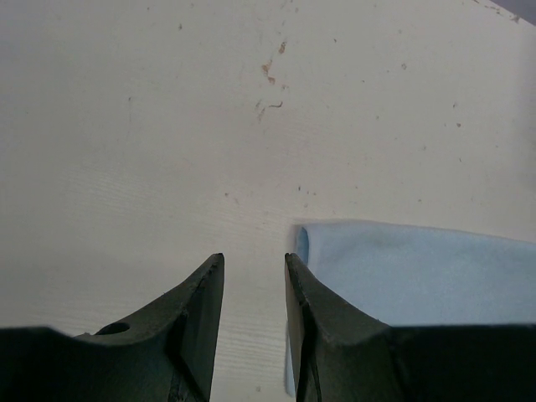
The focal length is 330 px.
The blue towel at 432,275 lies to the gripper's right.
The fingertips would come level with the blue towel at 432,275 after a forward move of 11.3 cm.
